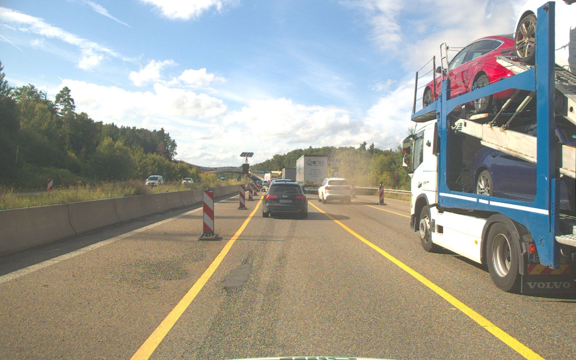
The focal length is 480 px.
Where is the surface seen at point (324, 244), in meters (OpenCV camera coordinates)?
(0.75, 1.54, 11.53)

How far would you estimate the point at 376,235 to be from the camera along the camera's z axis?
44.9 feet

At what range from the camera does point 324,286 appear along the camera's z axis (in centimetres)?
706

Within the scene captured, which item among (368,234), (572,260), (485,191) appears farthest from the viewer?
(368,234)

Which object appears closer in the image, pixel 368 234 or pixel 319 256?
pixel 319 256

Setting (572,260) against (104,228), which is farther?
(104,228)

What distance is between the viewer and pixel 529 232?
6.28 metres

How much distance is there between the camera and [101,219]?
47.6 feet

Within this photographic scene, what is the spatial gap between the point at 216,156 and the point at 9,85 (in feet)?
262

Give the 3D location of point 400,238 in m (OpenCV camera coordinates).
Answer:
(2.88, 1.57, 12.98)

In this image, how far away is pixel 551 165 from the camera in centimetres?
580

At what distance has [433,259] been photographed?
9.34 meters

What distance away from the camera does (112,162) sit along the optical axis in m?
78.0

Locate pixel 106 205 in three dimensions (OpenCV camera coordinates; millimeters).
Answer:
(-5847, 862, 15190)

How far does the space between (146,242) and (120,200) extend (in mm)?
5467

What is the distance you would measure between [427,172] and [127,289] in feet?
21.9

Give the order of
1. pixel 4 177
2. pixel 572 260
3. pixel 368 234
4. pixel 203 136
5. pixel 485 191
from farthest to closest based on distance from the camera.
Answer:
pixel 4 177 → pixel 368 234 → pixel 203 136 → pixel 485 191 → pixel 572 260

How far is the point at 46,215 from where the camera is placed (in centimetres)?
1132

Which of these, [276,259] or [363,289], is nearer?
[363,289]

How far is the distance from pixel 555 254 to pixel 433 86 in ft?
19.9

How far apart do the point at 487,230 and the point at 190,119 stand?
7703 millimetres

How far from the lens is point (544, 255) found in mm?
6028

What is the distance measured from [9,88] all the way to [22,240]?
3168 inches
